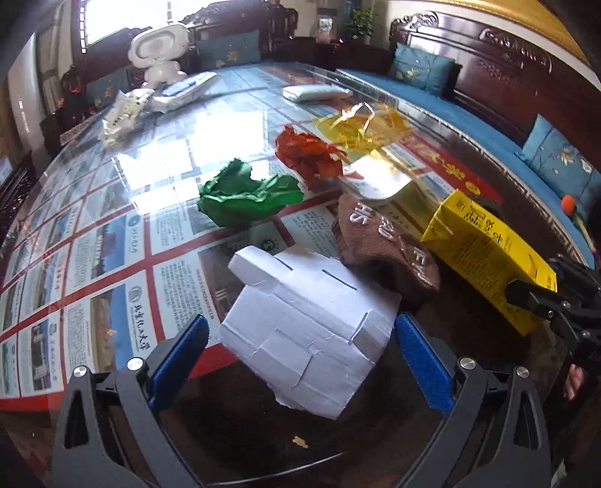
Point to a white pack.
(316, 92)
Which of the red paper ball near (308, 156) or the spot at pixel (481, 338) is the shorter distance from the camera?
The spot at pixel (481, 338).
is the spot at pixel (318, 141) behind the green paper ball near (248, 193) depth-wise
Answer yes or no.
yes
